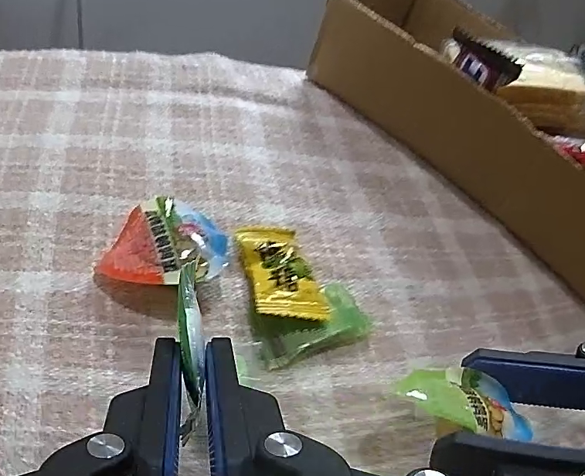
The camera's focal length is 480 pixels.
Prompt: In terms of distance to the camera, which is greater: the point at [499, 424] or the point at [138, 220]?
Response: point at [138, 220]

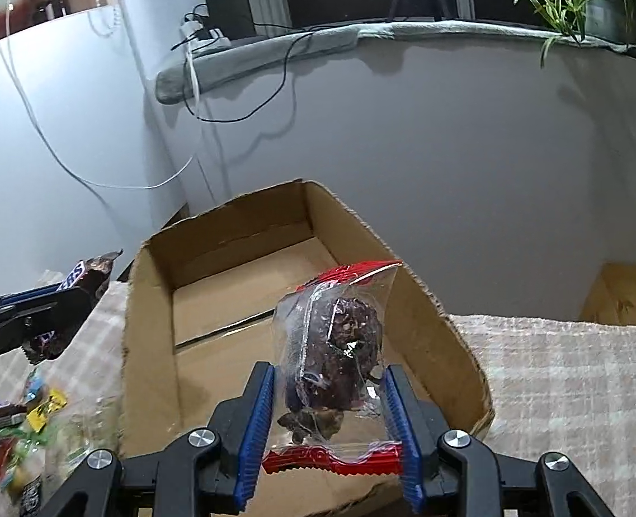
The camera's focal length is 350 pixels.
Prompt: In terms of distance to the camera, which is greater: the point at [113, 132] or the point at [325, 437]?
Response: point at [113, 132]

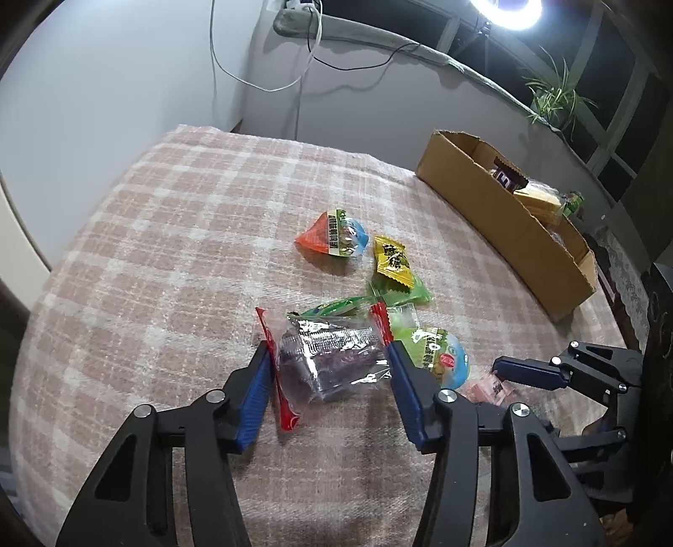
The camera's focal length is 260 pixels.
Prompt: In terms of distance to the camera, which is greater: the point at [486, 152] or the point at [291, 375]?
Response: point at [486, 152]

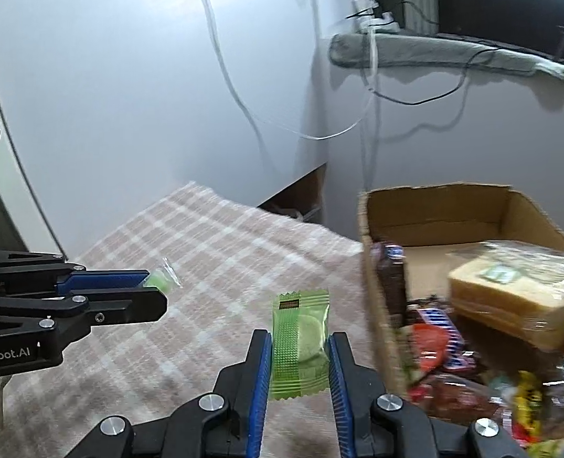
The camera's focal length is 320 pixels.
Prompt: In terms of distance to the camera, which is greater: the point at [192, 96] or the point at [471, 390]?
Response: point at [192, 96]

